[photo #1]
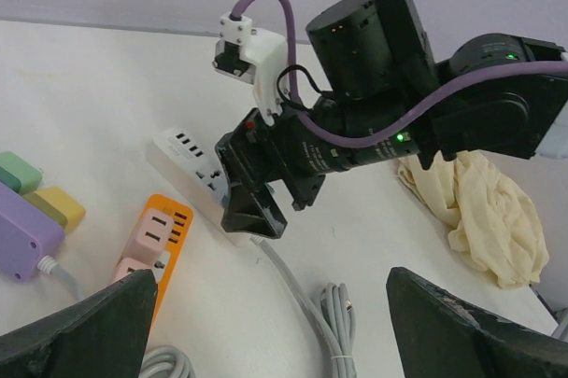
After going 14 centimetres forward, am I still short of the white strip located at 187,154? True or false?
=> True
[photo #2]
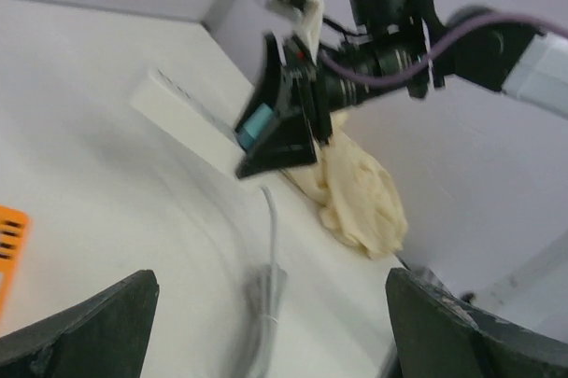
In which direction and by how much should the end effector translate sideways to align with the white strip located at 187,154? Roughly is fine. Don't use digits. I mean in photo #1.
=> Left ten centimetres
